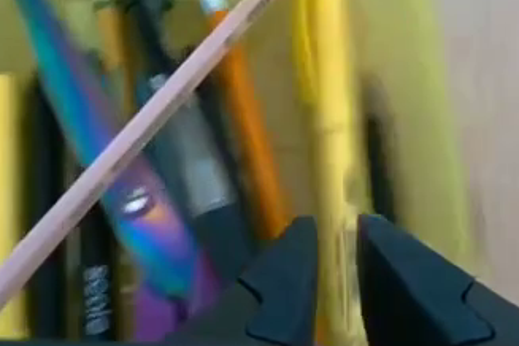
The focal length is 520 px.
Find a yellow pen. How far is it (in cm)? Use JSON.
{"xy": [324, 56], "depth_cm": 16.6}
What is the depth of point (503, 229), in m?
0.173
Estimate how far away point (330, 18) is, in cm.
16.8
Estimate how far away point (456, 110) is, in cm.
17.9
